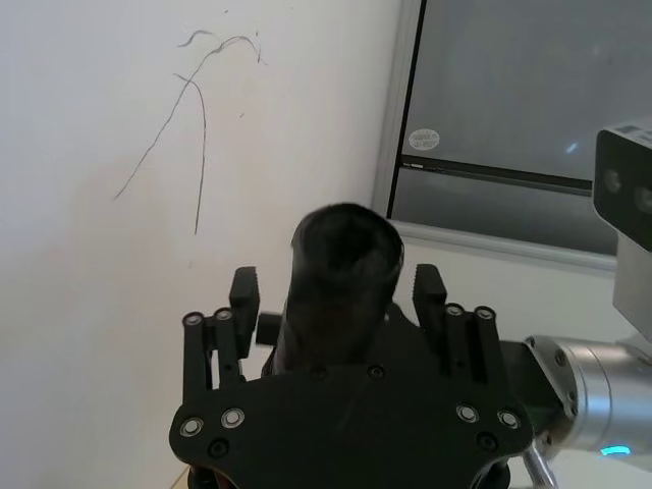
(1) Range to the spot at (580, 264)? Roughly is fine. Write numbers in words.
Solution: Seventy centimetres
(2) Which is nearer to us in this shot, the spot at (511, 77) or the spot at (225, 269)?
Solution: The spot at (225, 269)
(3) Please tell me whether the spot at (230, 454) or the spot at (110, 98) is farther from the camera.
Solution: The spot at (110, 98)
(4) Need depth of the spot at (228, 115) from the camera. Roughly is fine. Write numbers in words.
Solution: Thirty centimetres
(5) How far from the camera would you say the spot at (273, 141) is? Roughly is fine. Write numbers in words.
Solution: Thirty-nine centimetres
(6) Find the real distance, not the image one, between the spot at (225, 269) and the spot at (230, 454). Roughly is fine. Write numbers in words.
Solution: Twenty-six centimetres
